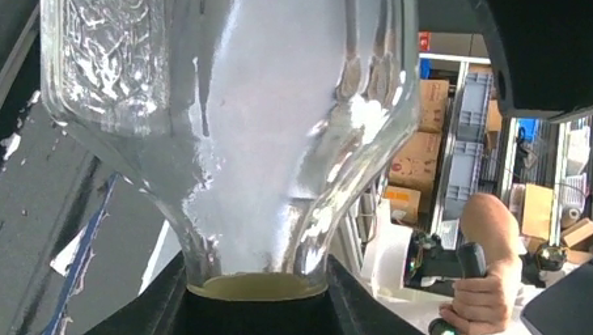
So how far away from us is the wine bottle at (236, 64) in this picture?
The camera is 0.10 m from the wine bottle at (236, 64).

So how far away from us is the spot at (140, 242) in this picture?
The camera is 0.29 m from the spot at (140, 242).

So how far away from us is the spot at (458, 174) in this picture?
The camera is 4.02 m from the spot at (458, 174).

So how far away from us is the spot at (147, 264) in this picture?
The camera is 0.29 m from the spot at (147, 264).

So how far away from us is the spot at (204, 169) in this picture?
The camera is 0.11 m from the spot at (204, 169).

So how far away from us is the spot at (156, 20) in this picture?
The camera is 0.10 m from the spot at (156, 20).

